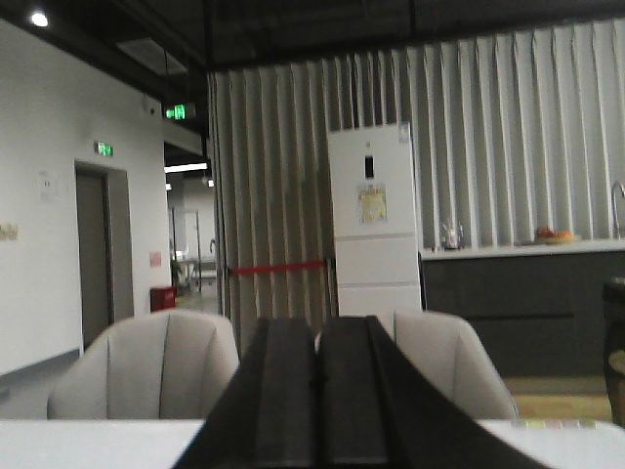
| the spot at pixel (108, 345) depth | 1.26m. |
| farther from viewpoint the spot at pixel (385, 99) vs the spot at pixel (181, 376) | The spot at pixel (385, 99). |
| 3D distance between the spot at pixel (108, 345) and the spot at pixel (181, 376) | 0.21m. |
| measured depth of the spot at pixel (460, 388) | 0.97m. |
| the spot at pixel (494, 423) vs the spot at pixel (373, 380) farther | The spot at pixel (494, 423). |
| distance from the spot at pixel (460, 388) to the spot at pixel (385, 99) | 3.02m. |
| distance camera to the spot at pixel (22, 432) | 0.94m. |
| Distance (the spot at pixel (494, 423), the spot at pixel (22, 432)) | 0.89m. |
